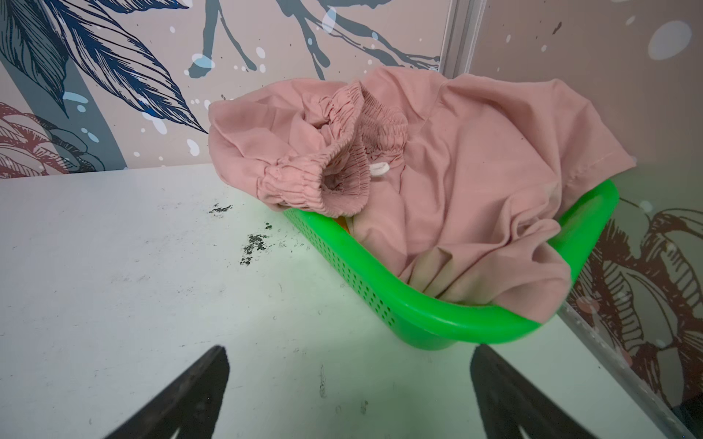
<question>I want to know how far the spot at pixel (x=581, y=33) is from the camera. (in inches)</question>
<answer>9.3 inches.</answer>
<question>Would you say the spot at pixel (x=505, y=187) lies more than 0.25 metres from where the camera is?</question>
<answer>No.</answer>
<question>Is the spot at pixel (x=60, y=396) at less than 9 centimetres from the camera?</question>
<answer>No.</answer>
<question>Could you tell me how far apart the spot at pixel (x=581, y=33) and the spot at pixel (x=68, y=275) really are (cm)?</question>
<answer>55.5 centimetres.</answer>
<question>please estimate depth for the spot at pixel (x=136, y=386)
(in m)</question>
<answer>0.177 metres.</answer>
